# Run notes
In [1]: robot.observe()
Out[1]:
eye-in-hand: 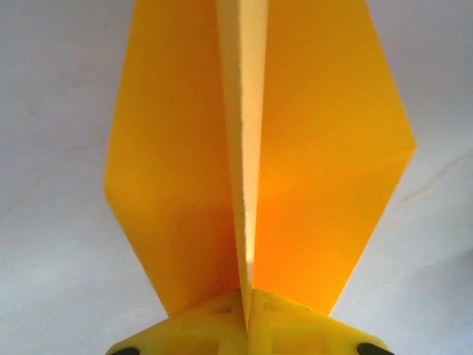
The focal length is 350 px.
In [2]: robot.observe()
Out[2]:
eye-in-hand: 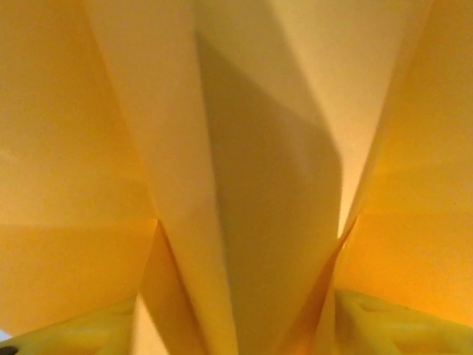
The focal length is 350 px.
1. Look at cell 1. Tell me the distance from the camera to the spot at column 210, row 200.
Roughly 84 millimetres
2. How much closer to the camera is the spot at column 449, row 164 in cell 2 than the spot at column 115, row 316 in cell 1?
44 millimetres
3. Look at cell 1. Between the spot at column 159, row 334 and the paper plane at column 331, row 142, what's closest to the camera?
The spot at column 159, row 334
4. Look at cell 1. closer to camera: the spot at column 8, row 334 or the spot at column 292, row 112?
The spot at column 292, row 112
